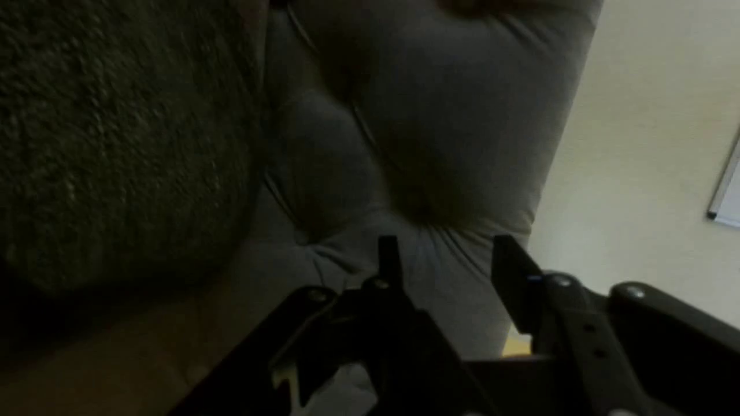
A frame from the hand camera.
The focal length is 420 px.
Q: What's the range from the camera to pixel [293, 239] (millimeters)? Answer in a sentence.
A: Pixel [293, 239] is at a depth of 407 millimeters.
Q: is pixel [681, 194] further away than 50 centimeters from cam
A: Yes.
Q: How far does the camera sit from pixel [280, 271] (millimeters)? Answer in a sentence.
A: Pixel [280, 271] lies at roughly 393 millimeters from the camera.
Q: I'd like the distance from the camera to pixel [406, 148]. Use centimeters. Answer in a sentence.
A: From the lens, pixel [406, 148] is about 34.6 centimeters away.
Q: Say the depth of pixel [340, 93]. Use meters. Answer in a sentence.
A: From the lens, pixel [340, 93] is about 0.376 meters away.
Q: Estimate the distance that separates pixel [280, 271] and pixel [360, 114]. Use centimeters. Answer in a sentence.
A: Pixel [280, 271] and pixel [360, 114] are 16.1 centimeters apart.
